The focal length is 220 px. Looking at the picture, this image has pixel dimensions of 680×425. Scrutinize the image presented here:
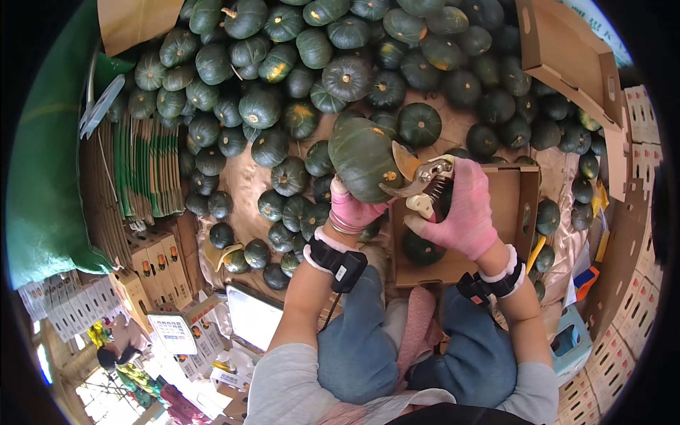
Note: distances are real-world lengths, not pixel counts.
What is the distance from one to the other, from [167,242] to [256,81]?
0.615 metres

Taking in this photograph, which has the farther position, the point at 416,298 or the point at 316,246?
the point at 416,298

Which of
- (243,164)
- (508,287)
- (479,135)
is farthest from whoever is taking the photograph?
(243,164)

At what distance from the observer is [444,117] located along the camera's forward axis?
1.473 ft

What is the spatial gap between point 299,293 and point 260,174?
41.5 cm

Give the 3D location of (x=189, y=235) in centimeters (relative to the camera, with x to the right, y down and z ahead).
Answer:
(-58.5, 8.3, 72.6)

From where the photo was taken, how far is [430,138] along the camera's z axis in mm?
432

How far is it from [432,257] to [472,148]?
0.891 feet

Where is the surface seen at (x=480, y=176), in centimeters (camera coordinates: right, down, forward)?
(19.7, -5.2, 24.3)

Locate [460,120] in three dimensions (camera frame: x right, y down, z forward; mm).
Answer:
(309, -234, 436)

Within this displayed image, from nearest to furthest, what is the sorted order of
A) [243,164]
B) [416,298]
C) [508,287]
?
[508,287] < [416,298] < [243,164]

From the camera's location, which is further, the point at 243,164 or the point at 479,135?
the point at 243,164

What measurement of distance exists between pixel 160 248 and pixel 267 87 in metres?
0.630

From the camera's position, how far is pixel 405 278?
50.1cm

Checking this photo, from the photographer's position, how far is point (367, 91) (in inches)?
15.98

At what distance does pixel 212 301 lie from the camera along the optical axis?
714 millimetres

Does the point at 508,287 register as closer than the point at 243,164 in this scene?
Yes

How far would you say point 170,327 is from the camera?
1.554 feet

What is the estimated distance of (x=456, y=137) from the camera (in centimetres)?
45.2

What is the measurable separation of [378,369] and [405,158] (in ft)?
0.851

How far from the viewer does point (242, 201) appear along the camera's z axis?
26.03 inches

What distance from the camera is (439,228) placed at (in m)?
0.249

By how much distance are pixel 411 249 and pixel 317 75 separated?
463mm
